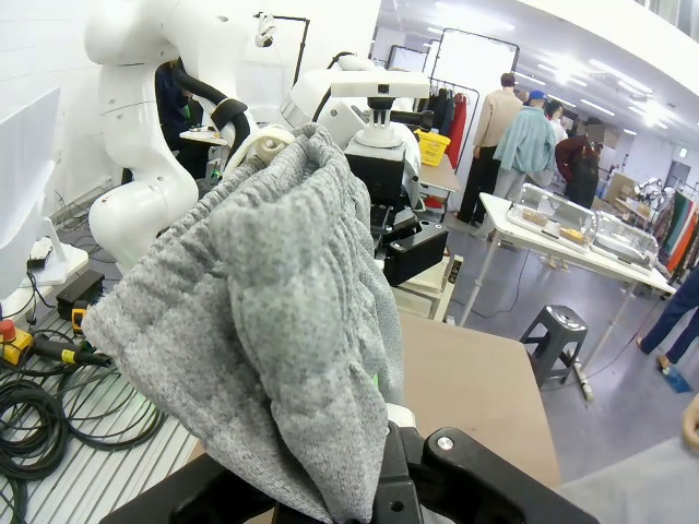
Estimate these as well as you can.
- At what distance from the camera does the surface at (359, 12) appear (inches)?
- 131 inches
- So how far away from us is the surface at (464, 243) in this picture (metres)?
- 3.81 metres
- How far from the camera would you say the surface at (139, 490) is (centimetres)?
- 51 centimetres
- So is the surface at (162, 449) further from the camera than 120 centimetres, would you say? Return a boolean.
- false
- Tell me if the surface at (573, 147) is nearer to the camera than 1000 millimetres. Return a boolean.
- false
